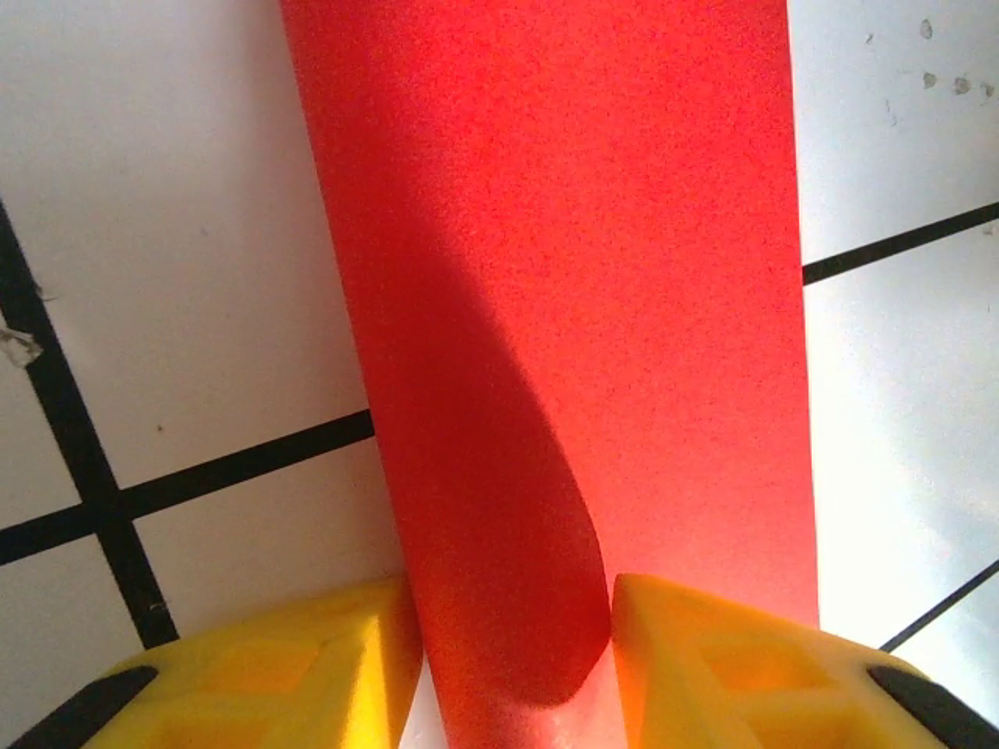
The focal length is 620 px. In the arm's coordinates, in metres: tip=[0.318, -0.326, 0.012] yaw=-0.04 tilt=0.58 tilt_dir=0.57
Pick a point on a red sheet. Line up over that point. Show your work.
Red sheet: pixel (559, 194)
Going straight down, the gripper lands at: (506, 602)
Error right in the picture ≈ 0.008 m
Error up in the picture ≈ 0.060 m
Picture right, in the arm's axes = (cos(yaw), sin(yaw)) = (cos(-0.04), sin(-0.04)) = (0.999, -0.040)
Picture up, in the arm's axes = (-sin(yaw), cos(yaw)) = (0.040, 0.999)
Move = error right · picture right + error up · picture up = 0.008 · (0.999, -0.040) + 0.060 · (0.040, 0.999) = (0.010, 0.060) m
Goal = tip + move = (0.318, -0.326) + (0.010, 0.060) = (0.328, -0.266) m
Distance to move = √(0.010² + 0.060²) = 0.061 m
Lined up before moving (within 0.02 m)? 0.061 ≥ 0.02, so no
